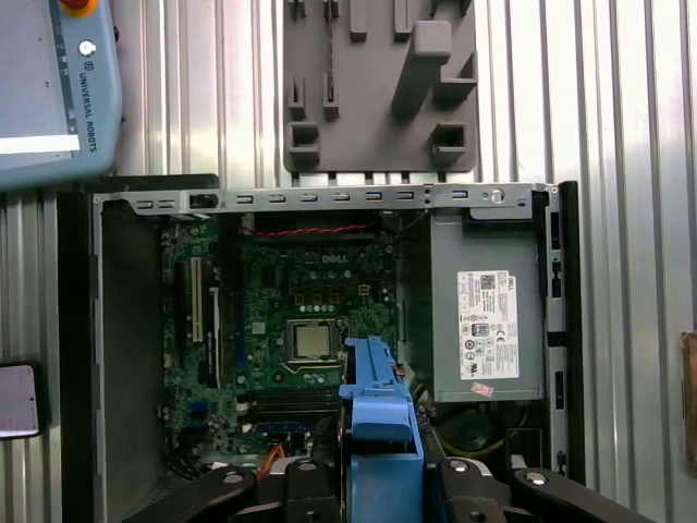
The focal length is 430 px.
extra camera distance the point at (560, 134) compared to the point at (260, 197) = 17.8 cm.
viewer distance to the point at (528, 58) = 47.2 cm.
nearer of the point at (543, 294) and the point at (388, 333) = The point at (543, 294).
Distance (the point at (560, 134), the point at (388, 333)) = 28.9 cm.
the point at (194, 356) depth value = 44.5 cm.
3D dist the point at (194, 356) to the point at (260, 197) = 22.9 cm.
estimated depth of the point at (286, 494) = 9.9 cm.
